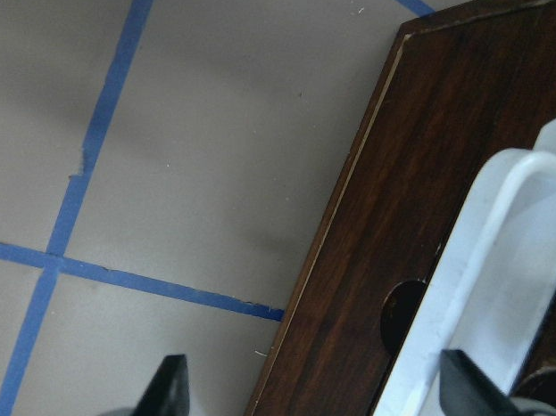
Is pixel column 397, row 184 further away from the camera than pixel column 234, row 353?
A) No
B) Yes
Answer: A)
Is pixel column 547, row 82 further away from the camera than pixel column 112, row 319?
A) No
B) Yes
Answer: A)
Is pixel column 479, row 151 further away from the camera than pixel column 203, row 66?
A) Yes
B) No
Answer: B)
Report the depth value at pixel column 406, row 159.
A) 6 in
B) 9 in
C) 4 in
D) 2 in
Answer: B)
